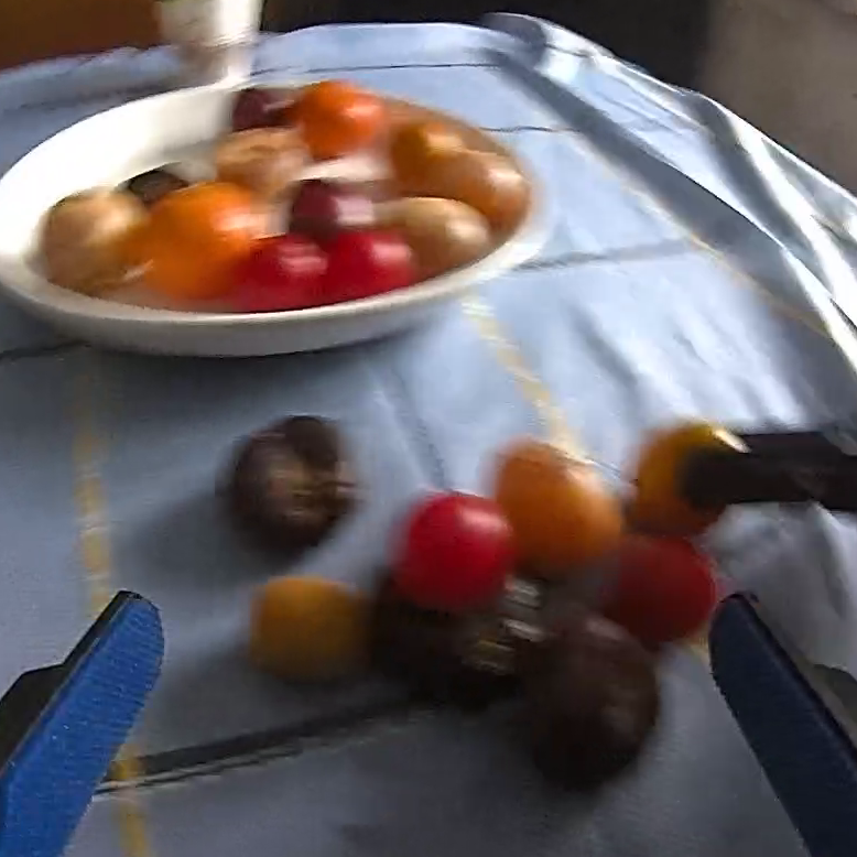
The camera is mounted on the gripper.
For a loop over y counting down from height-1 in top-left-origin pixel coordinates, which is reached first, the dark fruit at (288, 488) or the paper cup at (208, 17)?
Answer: the dark fruit
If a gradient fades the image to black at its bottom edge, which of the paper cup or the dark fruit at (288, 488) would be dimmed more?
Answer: the dark fruit
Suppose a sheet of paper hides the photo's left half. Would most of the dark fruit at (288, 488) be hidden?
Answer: yes
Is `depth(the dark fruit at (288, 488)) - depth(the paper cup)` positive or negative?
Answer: negative
